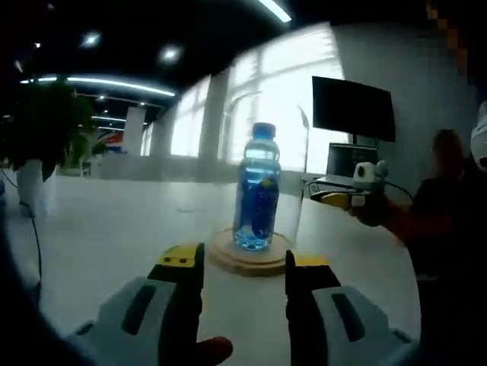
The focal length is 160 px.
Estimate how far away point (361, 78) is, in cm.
95.3
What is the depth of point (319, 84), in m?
0.874
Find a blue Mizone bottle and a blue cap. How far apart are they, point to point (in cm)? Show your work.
Blue Mizone bottle: at (259, 169), depth ≈ 23.6 cm
Blue cap: at (262, 130), depth ≈ 24.8 cm
Gap across the image ≈ 6.4 cm
Depth gap = 24.8 − 23.6 = 1.2 cm
Distance = √(gap across the image² + depth gap²) = √(6.4² + 1.2²) = 6.5 cm
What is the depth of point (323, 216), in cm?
56.2
